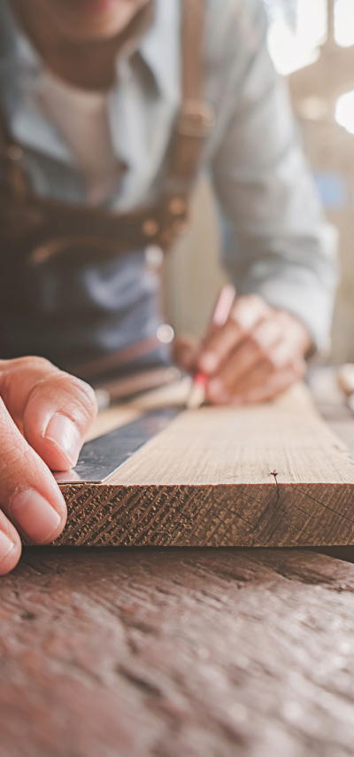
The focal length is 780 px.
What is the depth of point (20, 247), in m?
0.628
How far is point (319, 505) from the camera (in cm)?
32.8
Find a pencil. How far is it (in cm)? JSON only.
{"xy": [212, 328], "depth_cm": 63.7}
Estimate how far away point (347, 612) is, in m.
0.299
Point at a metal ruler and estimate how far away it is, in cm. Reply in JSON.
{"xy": [116, 448], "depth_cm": 40.2}
